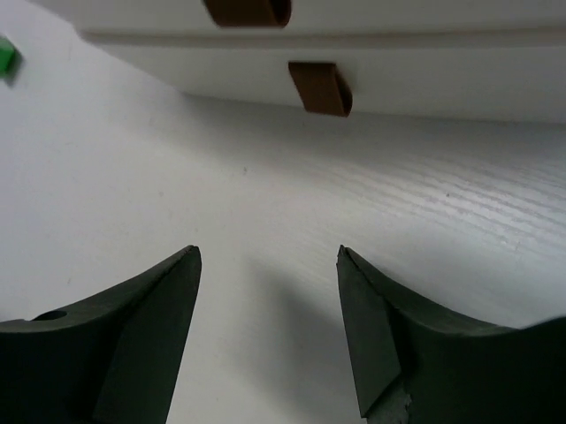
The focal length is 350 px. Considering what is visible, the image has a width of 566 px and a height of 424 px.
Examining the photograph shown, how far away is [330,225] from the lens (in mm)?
194

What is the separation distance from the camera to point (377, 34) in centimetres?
10.8

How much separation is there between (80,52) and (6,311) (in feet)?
0.807

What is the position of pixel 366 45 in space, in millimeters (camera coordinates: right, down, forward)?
(27, -56, 112)

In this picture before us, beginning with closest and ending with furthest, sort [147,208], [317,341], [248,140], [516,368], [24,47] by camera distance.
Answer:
[516,368], [317,341], [248,140], [147,208], [24,47]

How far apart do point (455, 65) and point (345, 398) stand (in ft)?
0.550

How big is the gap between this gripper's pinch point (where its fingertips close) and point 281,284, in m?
0.060

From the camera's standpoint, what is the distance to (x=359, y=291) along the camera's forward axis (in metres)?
0.112

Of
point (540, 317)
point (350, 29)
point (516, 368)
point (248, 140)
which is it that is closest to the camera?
point (516, 368)

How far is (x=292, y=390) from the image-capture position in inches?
7.87

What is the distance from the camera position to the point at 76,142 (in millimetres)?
287

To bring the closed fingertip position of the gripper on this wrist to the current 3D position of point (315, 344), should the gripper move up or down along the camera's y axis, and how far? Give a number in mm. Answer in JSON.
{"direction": "down", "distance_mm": 56}

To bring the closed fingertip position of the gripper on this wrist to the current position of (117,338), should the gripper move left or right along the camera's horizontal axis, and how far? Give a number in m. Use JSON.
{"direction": "left", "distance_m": 0.031}

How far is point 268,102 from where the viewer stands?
210 millimetres

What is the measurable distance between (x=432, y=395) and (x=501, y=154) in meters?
0.138

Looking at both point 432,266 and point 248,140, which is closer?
point 432,266

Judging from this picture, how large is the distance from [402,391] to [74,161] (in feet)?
0.998

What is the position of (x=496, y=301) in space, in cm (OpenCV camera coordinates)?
(9.9, 3.9, 15.9)

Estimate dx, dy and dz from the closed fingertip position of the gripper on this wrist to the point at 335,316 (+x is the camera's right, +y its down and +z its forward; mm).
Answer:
(35, 38, 41)

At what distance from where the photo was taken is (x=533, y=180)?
6.09 inches

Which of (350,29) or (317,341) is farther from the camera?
(317,341)

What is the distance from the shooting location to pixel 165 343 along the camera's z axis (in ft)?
0.353

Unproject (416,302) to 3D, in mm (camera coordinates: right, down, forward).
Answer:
(34, 22, 88)

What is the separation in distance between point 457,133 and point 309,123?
0.258 feet

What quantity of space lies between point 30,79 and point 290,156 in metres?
0.278

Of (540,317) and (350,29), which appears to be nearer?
(350,29)

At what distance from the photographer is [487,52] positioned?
10.0 centimetres
